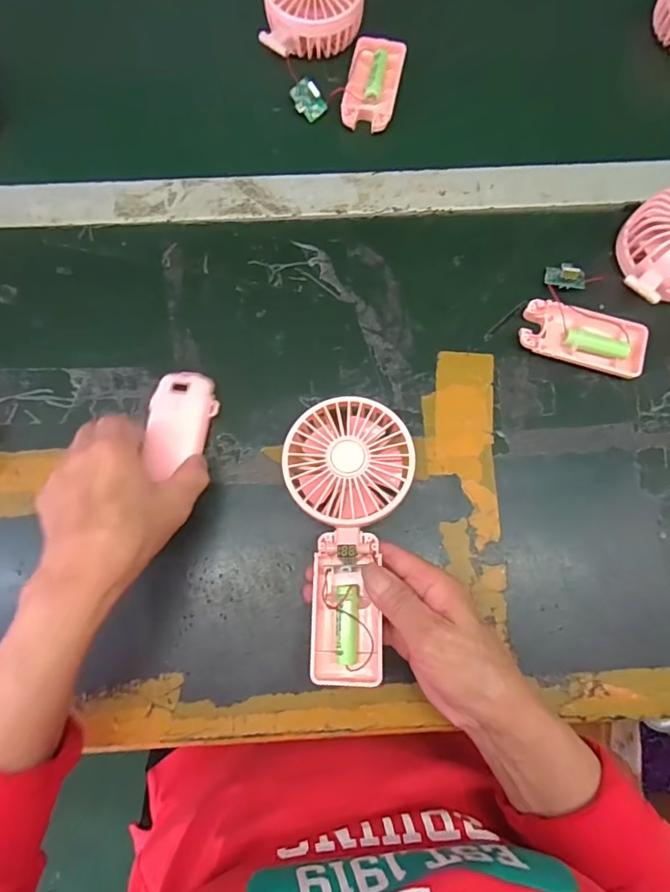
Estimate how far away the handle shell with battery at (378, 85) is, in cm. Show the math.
Opposite edges: (373, 37), (353, 130)
True size ≈ 8.6 cm
Size in pixels = √((373 - 353)² + (130 - 37)²) = 95 px
Focal length ≈ 500 px
Depth = focal length · true size / size in pixels = 500 · 8.6 / 95 = 45.3 cm
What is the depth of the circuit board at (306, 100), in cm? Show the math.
Opposite edges: (296, 83), (320, 118)
True size ≈ 3.7 cm
Size in pixels = √((320 - 296)² + (118 - 83)²) = 42 px
Depth = focal length · true size / size in pixels = 500 · 3.7 / 42 = 44.0 cm
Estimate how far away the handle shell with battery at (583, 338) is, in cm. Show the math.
Opposite edges: (522, 316), (646, 350)
True size ≈ 10.2 cm
Size in pixels = √((646 - 522)² + (350 - 316)²) = 129 px
Depth = focal length · true size / size in pixels = 500 · 10.2 / 129 = 39.5 cm
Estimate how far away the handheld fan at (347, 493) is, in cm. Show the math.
Opposite edges: (347, 396), (347, 686)
True size ≈ 19.5 cm
Size in pixels = 686 - 396 = 290 px
Depth = focal length · true size / size in pixels = 500 · 19.5 / 290 = 33.6 cm
